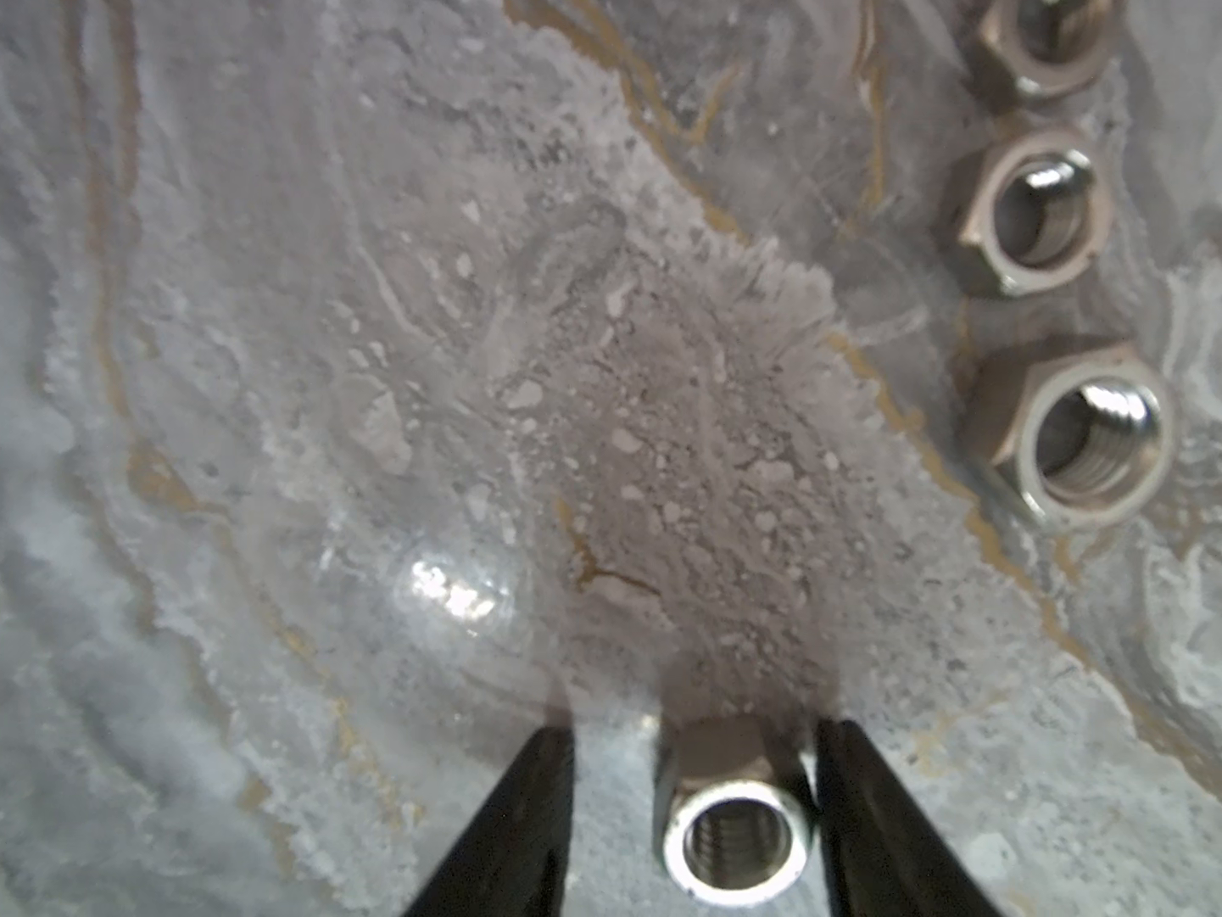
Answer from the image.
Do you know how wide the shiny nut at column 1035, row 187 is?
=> 20 mm
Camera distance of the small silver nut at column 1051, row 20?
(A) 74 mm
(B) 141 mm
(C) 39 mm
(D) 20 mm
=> (A)
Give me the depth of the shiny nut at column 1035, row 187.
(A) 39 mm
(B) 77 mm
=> (B)
